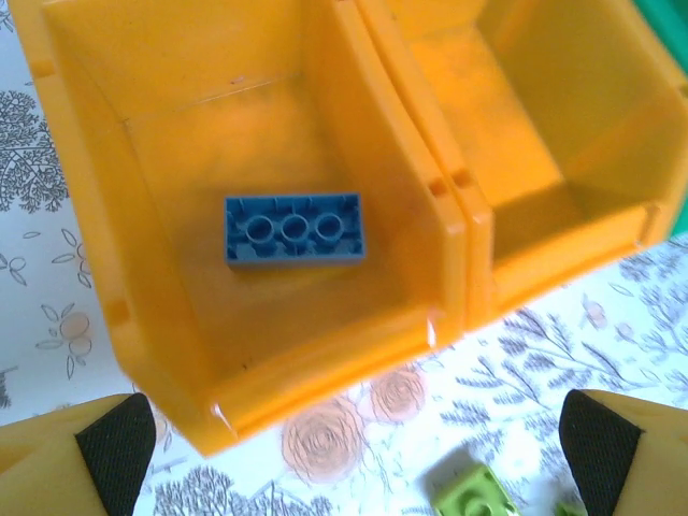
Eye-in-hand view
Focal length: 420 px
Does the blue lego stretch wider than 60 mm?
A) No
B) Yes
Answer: A
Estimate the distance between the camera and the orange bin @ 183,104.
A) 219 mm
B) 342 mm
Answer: A
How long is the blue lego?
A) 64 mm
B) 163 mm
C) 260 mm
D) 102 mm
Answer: A
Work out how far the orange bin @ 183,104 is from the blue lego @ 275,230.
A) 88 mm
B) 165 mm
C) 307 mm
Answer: A
